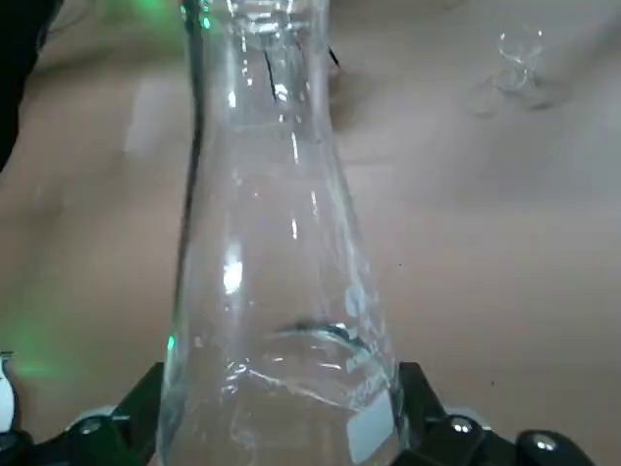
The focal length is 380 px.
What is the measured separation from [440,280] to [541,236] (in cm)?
11.9

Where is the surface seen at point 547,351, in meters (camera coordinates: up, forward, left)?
(-0.119, 0.377, -0.238)

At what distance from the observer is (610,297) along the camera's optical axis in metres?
0.379

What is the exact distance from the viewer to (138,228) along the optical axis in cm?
60.0

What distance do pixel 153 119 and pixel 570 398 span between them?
72.5 cm

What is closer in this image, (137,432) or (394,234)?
(137,432)

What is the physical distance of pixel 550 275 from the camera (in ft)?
1.319

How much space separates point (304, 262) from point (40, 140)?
66.1cm

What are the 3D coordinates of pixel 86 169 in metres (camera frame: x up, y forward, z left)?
(0.117, 0.690, 0.409)

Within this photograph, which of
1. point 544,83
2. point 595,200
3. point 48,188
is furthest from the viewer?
point 48,188

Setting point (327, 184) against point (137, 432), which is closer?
point (137, 432)

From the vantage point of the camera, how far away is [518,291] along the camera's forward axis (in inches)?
15.97

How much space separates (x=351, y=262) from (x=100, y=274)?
1.304ft

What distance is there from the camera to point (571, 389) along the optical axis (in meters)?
0.360

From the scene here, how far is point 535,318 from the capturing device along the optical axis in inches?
15.41

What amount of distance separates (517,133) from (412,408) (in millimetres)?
459

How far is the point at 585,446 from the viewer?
13.45 inches

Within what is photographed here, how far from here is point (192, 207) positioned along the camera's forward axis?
542 mm

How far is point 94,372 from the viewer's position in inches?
20.70

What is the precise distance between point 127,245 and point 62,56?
0.574m

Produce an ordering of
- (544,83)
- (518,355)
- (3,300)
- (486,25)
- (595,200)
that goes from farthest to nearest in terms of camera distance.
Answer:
(3,300), (486,25), (544,83), (595,200), (518,355)

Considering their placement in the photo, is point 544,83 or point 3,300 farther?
point 3,300

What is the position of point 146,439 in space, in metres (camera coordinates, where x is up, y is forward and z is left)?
(-0.061, 0.112, 0.049)
